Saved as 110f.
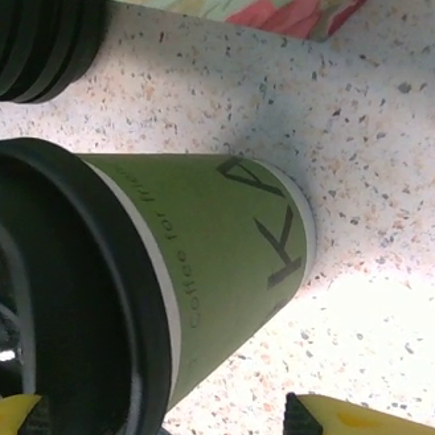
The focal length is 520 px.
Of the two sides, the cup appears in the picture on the left.
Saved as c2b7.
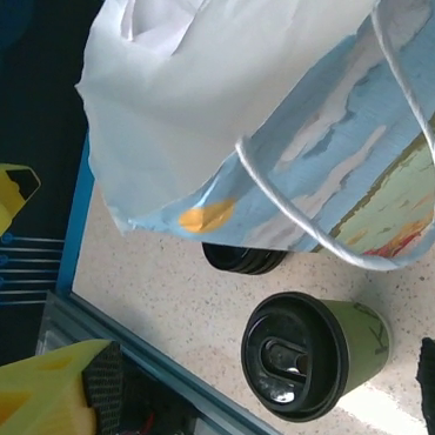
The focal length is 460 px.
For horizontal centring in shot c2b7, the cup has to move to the left.
